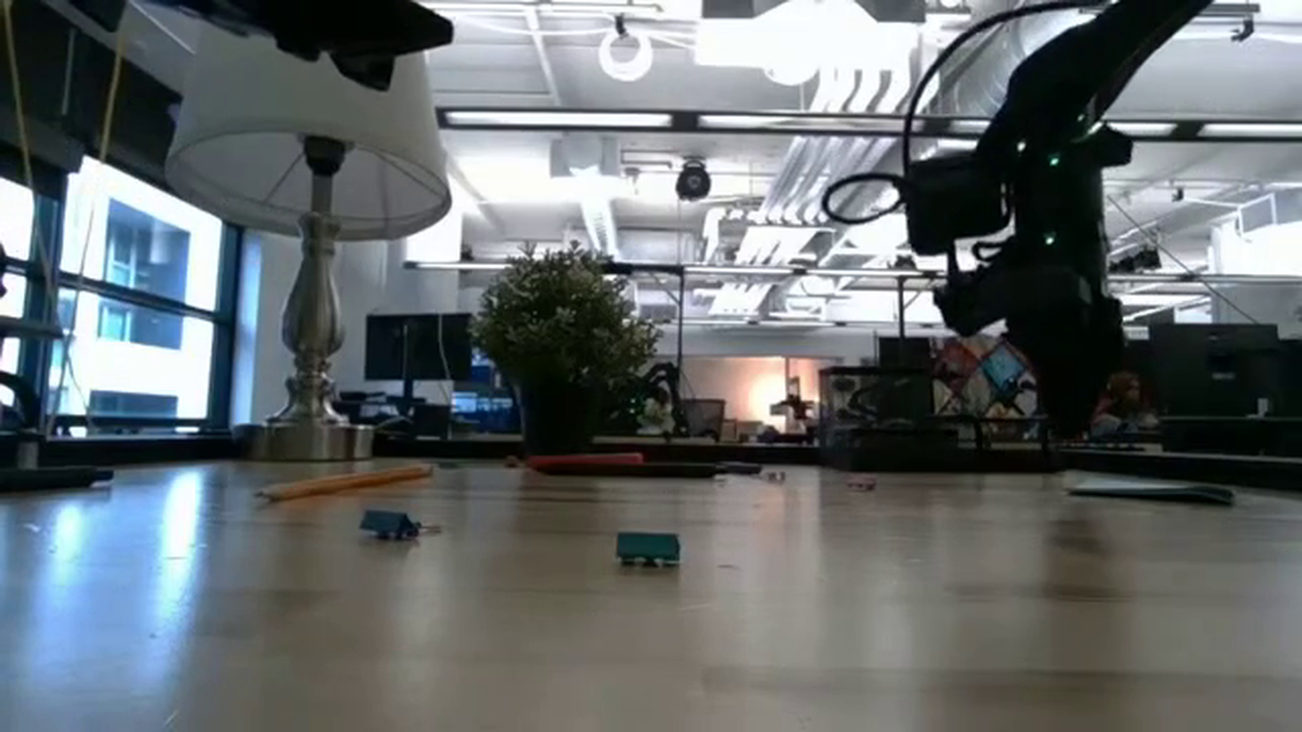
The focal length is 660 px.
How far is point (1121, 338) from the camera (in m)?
0.498
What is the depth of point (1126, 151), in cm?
46.7
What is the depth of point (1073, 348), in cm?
44.4
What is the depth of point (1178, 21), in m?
0.461
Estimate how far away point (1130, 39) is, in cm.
45.9
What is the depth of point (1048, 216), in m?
0.469
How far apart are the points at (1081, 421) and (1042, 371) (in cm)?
5.4
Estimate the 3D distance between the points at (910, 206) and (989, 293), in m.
0.127
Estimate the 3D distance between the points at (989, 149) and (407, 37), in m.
0.407
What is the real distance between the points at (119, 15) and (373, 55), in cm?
15.6
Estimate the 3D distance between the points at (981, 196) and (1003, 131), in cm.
4.7
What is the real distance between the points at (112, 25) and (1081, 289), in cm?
59.9
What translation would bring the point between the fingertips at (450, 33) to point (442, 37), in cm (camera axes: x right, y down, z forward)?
-0.4, 0.4, -0.4
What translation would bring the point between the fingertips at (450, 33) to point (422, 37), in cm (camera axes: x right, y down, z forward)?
-1.4, 0.5, -0.6
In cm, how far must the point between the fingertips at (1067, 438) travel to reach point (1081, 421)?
1.9
